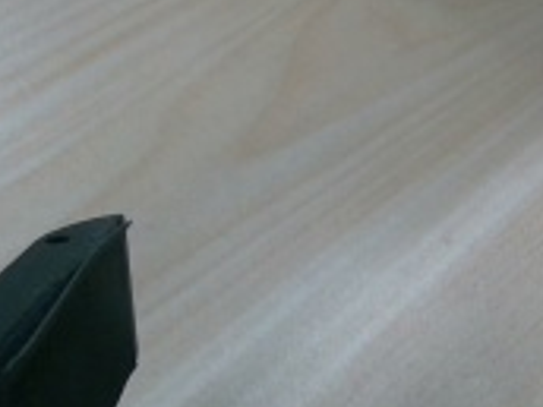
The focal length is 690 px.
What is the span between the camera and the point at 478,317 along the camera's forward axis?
0.135m

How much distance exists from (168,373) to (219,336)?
0.039 ft

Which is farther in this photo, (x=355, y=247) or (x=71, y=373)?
(x=355, y=247)

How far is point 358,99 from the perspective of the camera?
0.558 ft

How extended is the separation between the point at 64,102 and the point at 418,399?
10.8 centimetres

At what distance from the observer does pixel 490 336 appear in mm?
133

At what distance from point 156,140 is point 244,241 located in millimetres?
35

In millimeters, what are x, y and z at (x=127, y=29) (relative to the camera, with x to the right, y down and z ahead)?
(-38, -46, 185)

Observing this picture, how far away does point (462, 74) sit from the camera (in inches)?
6.91

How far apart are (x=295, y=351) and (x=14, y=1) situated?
0.127 meters

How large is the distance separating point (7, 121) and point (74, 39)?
3.1 centimetres

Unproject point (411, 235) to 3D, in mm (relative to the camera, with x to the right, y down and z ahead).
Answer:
(31, 7, 147)

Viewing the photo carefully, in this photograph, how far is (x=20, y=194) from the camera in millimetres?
154

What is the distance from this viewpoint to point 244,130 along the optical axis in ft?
0.539

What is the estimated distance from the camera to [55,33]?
18.5 centimetres

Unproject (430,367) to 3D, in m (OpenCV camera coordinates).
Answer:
(0.031, 0.032, 0.129)

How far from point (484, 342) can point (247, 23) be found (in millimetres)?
106

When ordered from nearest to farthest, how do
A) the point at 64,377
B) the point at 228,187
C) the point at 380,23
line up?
the point at 64,377
the point at 228,187
the point at 380,23

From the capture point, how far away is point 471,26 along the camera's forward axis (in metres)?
0.186

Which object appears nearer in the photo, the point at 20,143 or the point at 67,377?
the point at 67,377

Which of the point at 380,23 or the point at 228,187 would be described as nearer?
the point at 228,187

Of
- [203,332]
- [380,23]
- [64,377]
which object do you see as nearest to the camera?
[64,377]

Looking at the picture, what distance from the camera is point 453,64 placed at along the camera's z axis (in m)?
0.178
